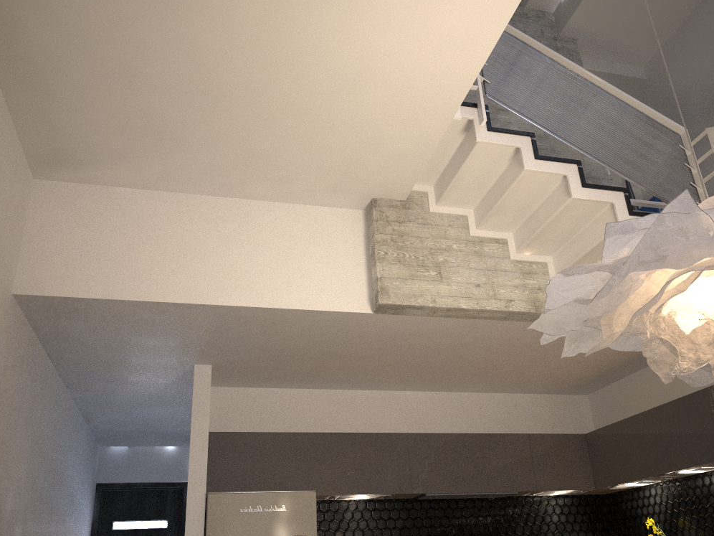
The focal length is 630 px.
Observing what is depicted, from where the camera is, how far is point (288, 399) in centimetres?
585

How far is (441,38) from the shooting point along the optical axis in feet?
10.8

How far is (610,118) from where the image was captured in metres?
4.20

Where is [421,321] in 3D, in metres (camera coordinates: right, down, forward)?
(0.46, 0.39, 4.53)

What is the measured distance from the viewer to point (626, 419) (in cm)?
550

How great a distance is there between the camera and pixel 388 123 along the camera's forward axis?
12.6 feet

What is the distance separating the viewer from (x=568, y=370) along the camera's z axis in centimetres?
581

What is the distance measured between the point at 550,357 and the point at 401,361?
51.1 inches

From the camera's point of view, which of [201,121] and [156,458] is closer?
[201,121]

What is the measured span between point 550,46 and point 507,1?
295cm

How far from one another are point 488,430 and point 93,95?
4.60 m

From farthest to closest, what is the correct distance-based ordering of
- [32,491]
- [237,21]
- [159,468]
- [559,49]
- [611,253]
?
[159,468] → [559,49] → [32,491] → [237,21] → [611,253]

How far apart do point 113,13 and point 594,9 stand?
4.23 meters

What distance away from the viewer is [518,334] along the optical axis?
4860mm

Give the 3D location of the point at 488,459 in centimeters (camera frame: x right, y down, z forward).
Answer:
(120, 174, 569)

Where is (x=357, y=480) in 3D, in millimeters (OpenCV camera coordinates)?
(3, 1808, 5318)

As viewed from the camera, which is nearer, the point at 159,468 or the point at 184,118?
the point at 184,118

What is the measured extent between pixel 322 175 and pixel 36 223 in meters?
1.85

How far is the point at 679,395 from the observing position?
541 cm

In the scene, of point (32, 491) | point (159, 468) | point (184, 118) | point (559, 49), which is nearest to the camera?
point (184, 118)

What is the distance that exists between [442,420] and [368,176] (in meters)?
2.88

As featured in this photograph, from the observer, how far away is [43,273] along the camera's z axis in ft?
12.8

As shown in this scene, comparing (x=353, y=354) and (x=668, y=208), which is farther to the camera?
(x=353, y=354)
